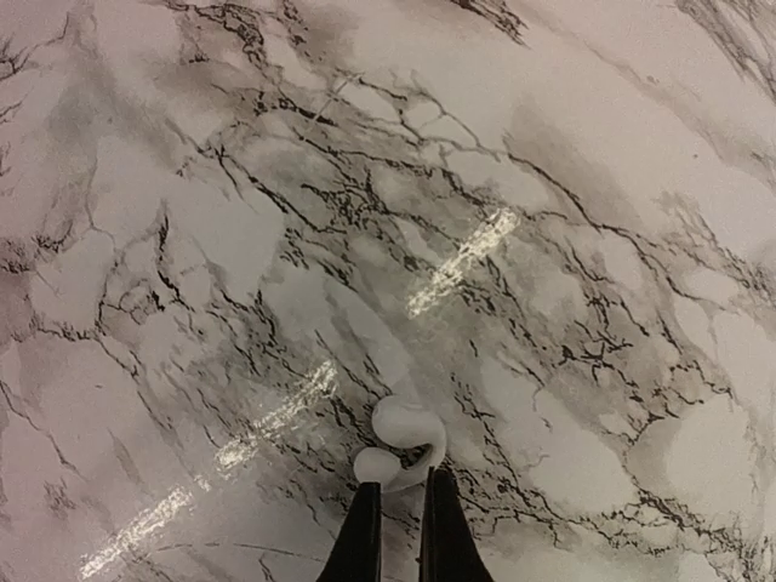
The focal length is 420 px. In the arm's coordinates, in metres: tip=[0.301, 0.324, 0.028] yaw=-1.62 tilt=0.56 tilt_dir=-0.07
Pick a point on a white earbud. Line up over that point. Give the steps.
White earbud: pixel (403, 423)
Spot straight below the gripper: (381, 476)
Gap right in the picture ≈ 0.006 m
Gap up in the picture ≈ 0.015 m
Picture right, in the arm's axes = (cos(yaw), sin(yaw)) = (cos(-1.62), sin(-1.62)) = (-0.049, -0.999)
Picture up, in the arm's axes = (-sin(yaw), cos(yaw)) = (0.999, -0.049)
Move = gap right × picture right + gap up × picture up = 0.006 × (-0.049, -0.999) + 0.015 × (0.999, -0.049) = (0.015, -0.007) m
Goal = tip + move = (0.301, 0.324) + (0.015, -0.007) = (0.316, 0.317) m
Length of the move = √(0.015² + (-0.007)²) = 0.017 m
Already lined up (within 0.02 m)? 0.017 < 0.02, so yes
